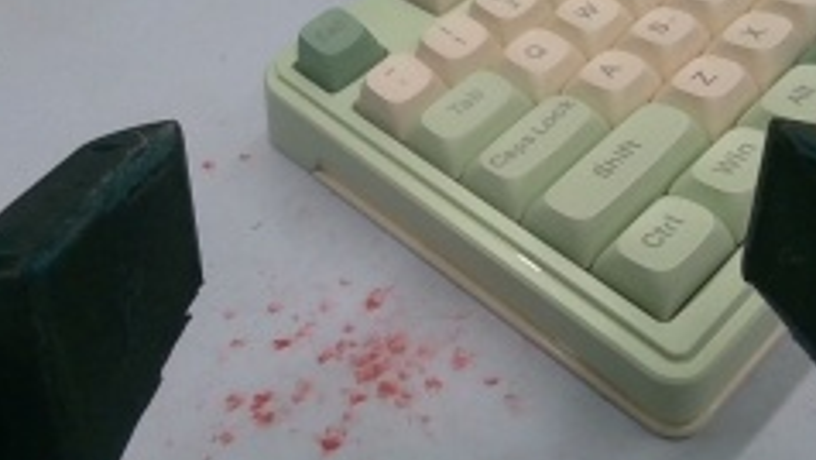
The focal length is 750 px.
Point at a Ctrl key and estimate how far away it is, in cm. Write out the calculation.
Pixel: (670, 252)
Opposite edges: (624, 298), (708, 213)
Span in the image = √((708 − 624)² + (298 − 213)²) = 120 px
Real span ≈ 2.3 cm
Depth = focal length × real span / span in the image = 750 × 2.3 / 120 = 14.4 cm
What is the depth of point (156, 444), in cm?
17.0
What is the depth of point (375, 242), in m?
0.195
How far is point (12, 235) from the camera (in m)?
0.074
